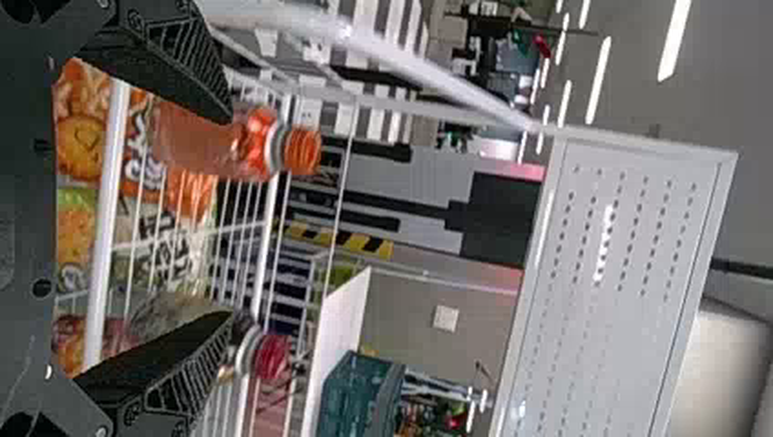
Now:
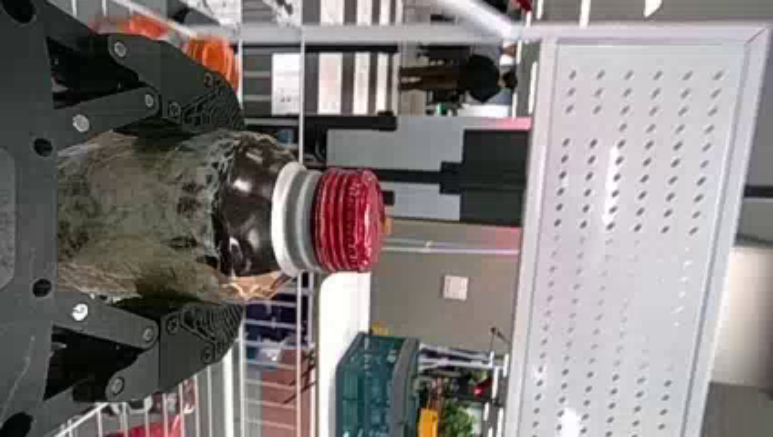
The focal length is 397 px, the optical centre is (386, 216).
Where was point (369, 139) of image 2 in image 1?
[382, 166]
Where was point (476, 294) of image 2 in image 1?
[466, 327]
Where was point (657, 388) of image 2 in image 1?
out of view
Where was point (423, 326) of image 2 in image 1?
[410, 351]
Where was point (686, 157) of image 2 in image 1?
[665, 237]
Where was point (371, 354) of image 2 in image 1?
[357, 373]
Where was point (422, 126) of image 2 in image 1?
[435, 162]
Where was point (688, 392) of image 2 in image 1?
out of view
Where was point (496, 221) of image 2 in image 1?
[495, 260]
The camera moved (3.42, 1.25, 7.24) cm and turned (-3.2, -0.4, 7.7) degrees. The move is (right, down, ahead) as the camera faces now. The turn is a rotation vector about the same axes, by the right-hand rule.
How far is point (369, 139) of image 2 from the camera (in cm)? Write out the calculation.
In image 1: (382, 166)
Lens distortion: small
Corrected for the turn = (382, 166) rotated by (3.2, 0.4, -7.7) degrees = (377, 144)
Disparity in x = 377 - 369 = 8 px, too small to triangulate
Depth by eye ~ 215.9 cm
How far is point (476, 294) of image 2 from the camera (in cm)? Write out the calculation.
In image 1: (466, 327)
Lens distortion: small
Corrected for the turn = (466, 327) rotated by (3.2, 0.4, -7.7) degrees = (480, 292)
Disparity in x = 480 - 476 = 4 px, too small to triangulate
Depth by eye ~ 207.7 cm
